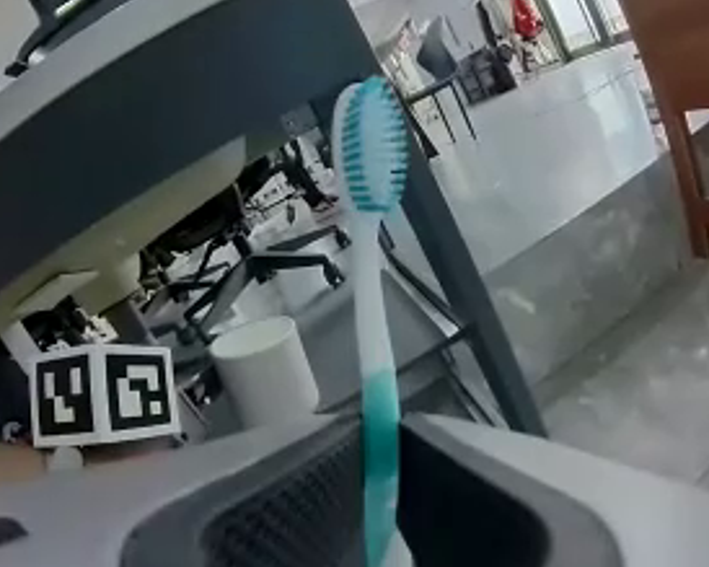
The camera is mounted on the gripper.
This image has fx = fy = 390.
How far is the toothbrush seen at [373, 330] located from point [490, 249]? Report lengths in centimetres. 72.9
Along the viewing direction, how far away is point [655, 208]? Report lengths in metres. 0.733
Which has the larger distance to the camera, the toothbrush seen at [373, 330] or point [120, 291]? point [120, 291]
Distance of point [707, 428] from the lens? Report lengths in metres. 0.499
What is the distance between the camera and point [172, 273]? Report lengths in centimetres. 184.6
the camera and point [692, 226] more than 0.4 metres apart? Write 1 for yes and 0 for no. 1
